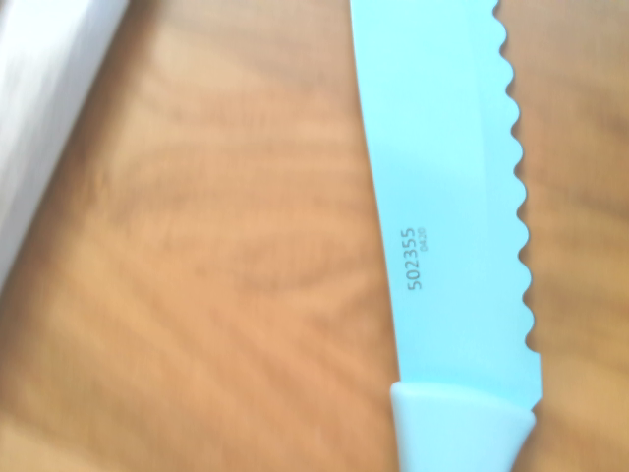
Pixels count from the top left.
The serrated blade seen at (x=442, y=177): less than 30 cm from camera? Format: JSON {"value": true}
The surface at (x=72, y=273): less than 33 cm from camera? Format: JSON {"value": true}
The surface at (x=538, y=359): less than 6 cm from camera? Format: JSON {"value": false}
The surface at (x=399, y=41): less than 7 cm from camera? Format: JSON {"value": false}
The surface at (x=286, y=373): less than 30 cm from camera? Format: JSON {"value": true}
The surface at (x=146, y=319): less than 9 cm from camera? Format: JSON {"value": false}
